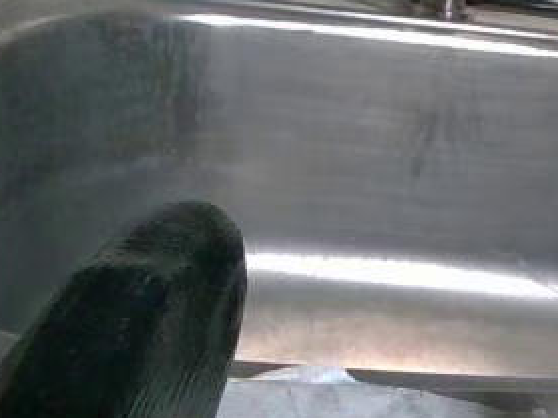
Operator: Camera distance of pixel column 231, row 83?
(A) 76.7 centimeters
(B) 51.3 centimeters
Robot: (B)
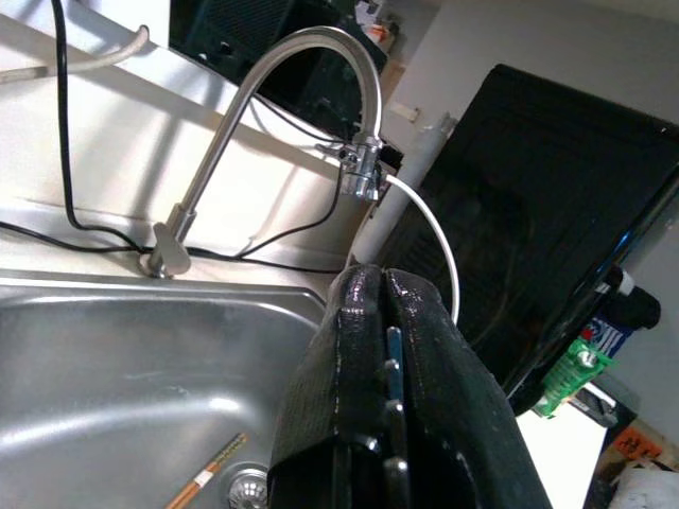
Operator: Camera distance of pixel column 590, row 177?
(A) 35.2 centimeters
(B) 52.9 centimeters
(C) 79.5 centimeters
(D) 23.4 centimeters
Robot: (B)
